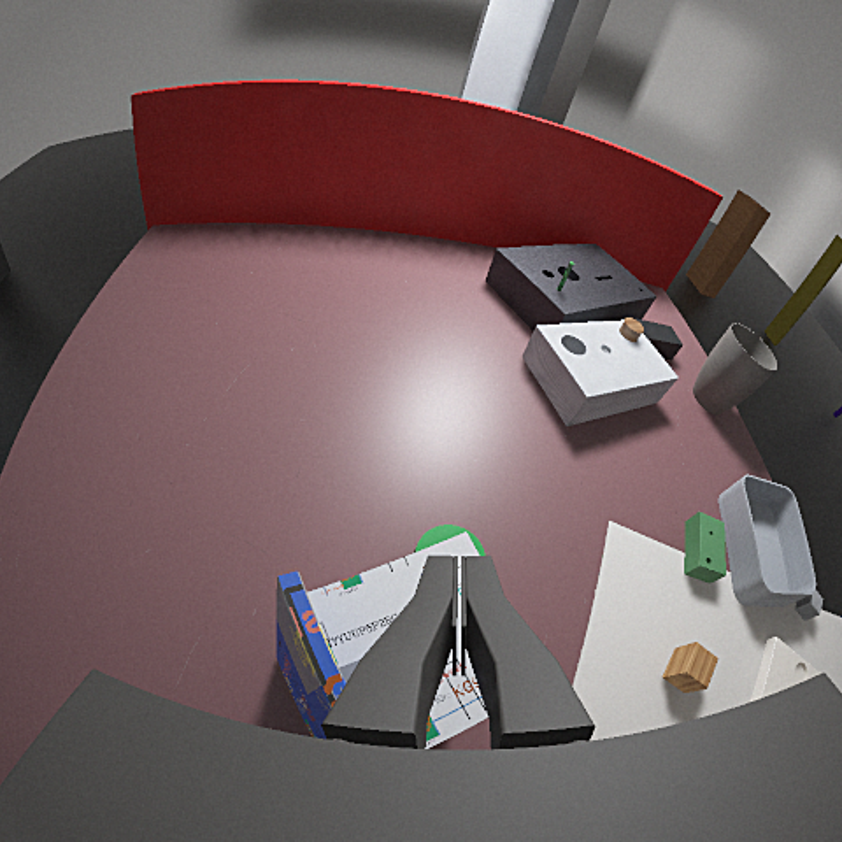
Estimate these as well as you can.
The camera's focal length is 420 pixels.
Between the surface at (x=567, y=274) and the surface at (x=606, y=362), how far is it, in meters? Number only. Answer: 0.119
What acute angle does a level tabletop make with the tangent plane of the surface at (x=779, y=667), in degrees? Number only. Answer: 1
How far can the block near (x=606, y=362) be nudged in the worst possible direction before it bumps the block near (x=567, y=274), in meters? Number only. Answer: 0.008
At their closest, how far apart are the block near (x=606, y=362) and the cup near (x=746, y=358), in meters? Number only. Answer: 0.073
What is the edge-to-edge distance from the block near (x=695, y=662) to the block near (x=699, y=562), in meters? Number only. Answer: 0.077
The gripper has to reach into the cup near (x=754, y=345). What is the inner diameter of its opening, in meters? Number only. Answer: 0.082
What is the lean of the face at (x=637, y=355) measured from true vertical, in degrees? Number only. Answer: 90
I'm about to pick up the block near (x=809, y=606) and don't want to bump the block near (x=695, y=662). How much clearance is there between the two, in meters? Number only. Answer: 0.190
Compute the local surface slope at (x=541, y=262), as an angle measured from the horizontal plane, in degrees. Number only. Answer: 1
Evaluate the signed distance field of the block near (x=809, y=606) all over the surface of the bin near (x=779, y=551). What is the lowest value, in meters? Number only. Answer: 0.015
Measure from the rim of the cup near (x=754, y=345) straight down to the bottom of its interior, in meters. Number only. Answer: 0.109
